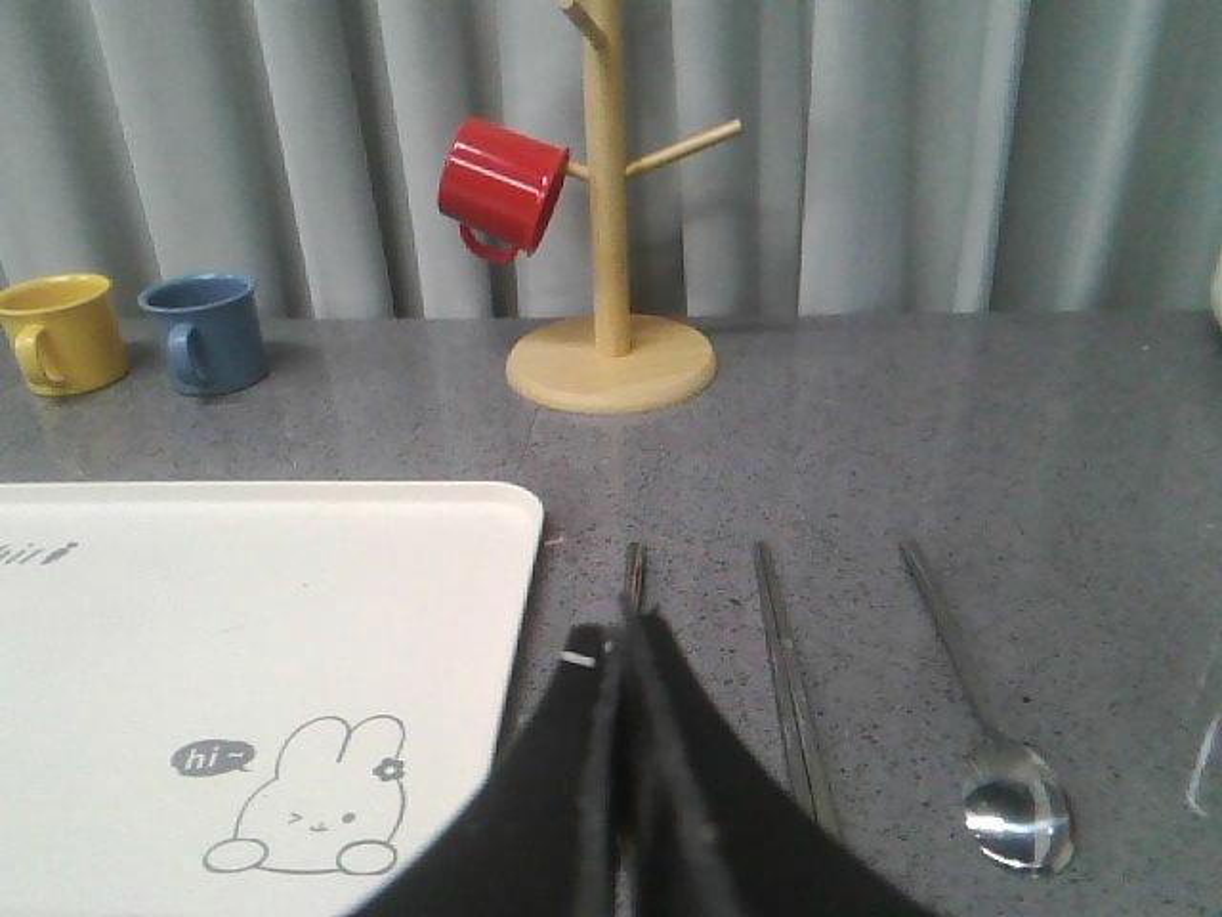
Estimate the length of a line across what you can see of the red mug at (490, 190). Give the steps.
Actual size ≈ 7.1 cm
Endpoints: (442, 174), (550, 212)
Apparent size = √((550 - 442)² + (212 - 174)²) = 114 px
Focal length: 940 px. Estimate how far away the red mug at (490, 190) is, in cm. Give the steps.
Distance = focal length × actual size / apparent size = 940 × 7.1 / 114 = 58.5 cm
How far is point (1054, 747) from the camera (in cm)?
35.6
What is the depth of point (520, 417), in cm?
60.5
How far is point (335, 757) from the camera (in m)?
0.364
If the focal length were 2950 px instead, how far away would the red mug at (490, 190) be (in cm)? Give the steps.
Distance = focal length × actual size / apparent size = 2950 × 7.1 / 114 = 183.7 cm
